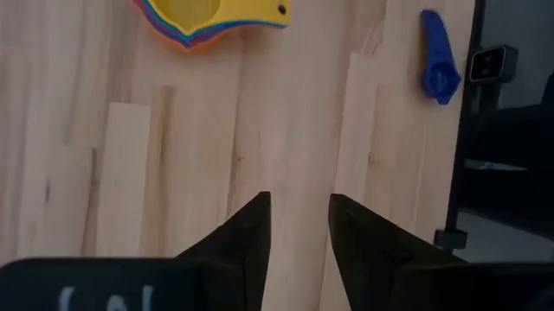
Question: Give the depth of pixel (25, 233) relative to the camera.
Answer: 11.0 in.

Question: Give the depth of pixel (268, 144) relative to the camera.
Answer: 13.5 in.

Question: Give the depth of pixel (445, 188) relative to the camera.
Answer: 16.7 in.

